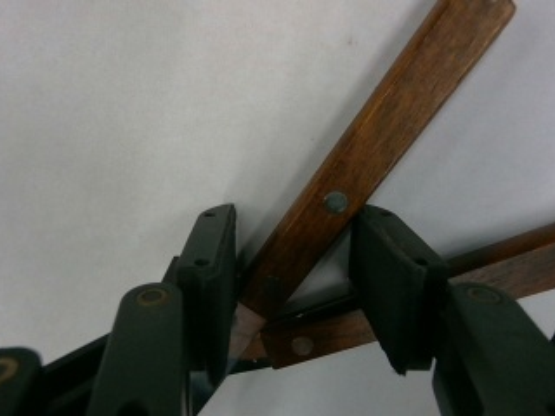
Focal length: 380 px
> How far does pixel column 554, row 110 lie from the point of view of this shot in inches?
4.0in
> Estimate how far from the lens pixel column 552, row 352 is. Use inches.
2.2in
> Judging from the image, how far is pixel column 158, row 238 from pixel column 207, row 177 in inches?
0.9in
